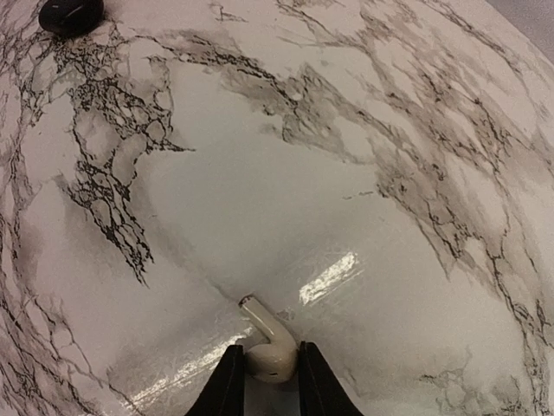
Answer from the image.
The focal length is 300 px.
(1) So is the surface at (x=343, y=61) further from the camera than 10 cm, would you say? True or false?
Solution: True.
(2) How far away does the surface at (x=460, y=341) sit from the point where this was shot? Answer in centimeters. Reply in plain English.
Solution: Estimated at 9.4 cm.
(3) depth of the surface at (x=177, y=344)
Answer in centimeters. Reply in plain English.
Solution: Around 9.8 cm.
(4) How far is it from the surface at (x=177, y=344) over to the surface at (x=343, y=61)? Answer in centimeters. Reply in plain English.
Solution: Somewhere around 15.0 cm.
(5) Depth reading at the surface at (x=243, y=149)? Answer in centimeters. Reply in plain English.
Solution: That's 12.3 cm.
(6) What's the depth of the surface at (x=305, y=129) in this frame? Answer in centimeters. Reply in plain English.
Solution: Maybe 12.5 cm.
(7) Camera distance of the surface at (x=273, y=227)? Answer in centimeters. Reply in plain English.
Solution: Close to 11.2 cm.
